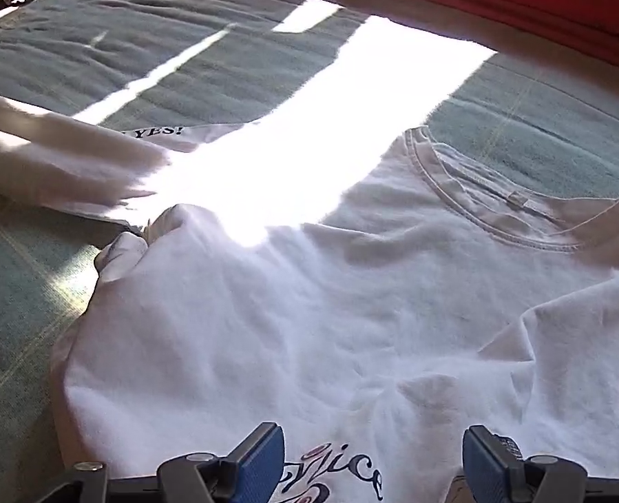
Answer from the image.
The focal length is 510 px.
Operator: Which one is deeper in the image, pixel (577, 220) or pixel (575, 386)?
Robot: pixel (577, 220)
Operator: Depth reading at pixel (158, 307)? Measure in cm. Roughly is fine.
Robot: 22
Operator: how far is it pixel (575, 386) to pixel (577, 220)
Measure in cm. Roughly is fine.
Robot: 15
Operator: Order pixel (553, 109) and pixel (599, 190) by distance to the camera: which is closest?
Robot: pixel (599, 190)
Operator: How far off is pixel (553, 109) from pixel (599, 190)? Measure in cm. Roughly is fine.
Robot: 13
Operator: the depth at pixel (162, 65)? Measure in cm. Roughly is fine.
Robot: 57
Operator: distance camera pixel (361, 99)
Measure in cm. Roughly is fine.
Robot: 50
